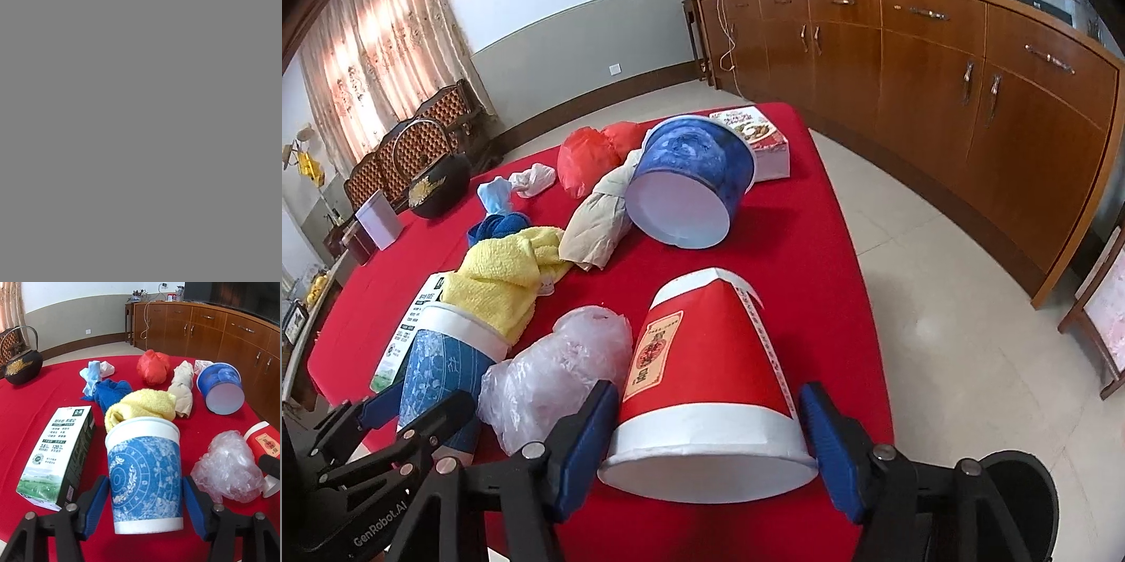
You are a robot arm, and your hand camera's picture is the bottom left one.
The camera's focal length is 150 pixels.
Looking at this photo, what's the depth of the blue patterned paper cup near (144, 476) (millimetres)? Seen from the camera, the blue patterned paper cup near (144, 476) lies at a depth of 96 millimetres.
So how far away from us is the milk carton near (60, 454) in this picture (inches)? The estimated depth of the milk carton near (60, 454) from the camera is 5.2 inches.
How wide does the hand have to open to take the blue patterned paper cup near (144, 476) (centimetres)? To fit around the blue patterned paper cup near (144, 476), the fingers should spread 5.5 centimetres.
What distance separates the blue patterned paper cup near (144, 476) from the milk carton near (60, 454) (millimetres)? From the blue patterned paper cup near (144, 476) to the milk carton near (60, 454) it is 90 millimetres.
